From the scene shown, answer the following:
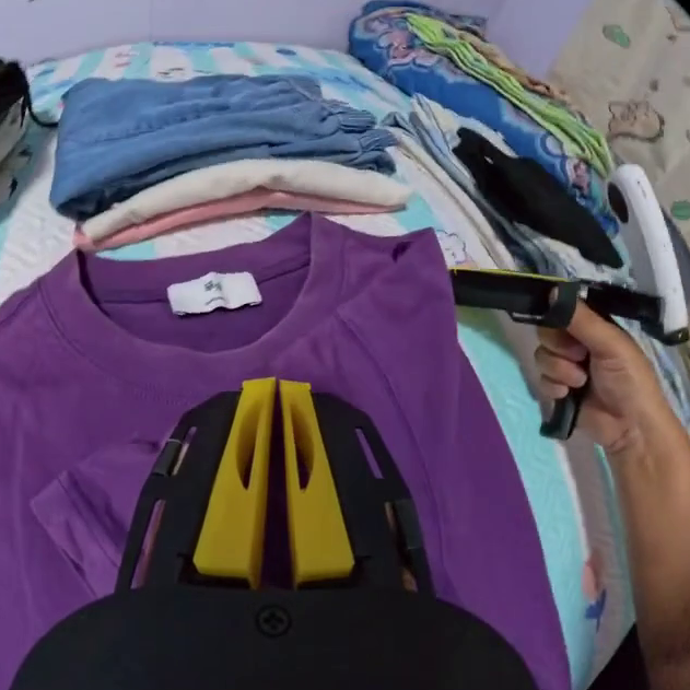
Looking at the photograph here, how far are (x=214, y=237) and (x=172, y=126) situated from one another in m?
0.13

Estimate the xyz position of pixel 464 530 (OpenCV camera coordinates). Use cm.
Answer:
(9.7, 13.5, 20.0)

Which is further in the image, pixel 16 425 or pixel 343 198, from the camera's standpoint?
pixel 343 198

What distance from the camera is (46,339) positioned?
0.498ft

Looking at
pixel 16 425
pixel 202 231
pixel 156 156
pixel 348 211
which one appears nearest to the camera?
pixel 16 425

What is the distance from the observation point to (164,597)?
3.8cm

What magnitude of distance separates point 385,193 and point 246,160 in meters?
0.17

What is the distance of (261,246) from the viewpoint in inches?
10.54

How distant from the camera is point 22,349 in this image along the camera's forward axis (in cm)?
14.1

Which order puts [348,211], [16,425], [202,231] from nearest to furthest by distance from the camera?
[16,425], [202,231], [348,211]

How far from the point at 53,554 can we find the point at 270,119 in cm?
41.5

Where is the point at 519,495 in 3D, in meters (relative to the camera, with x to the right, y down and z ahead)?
(0.161, 0.125, 0.231)

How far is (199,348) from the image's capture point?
0.20 m

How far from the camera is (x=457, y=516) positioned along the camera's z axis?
0.665 ft

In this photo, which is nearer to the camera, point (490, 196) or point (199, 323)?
point (199, 323)

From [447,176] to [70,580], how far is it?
0.65 meters

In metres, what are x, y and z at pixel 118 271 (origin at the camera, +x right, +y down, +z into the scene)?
(-0.179, -0.066, 0.201)

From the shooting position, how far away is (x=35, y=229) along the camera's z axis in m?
0.20

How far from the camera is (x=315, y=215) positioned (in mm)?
300

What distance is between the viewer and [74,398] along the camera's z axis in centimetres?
14.6

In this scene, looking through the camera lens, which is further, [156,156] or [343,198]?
[343,198]

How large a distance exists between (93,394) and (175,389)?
0.06 metres

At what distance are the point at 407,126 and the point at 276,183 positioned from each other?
410mm
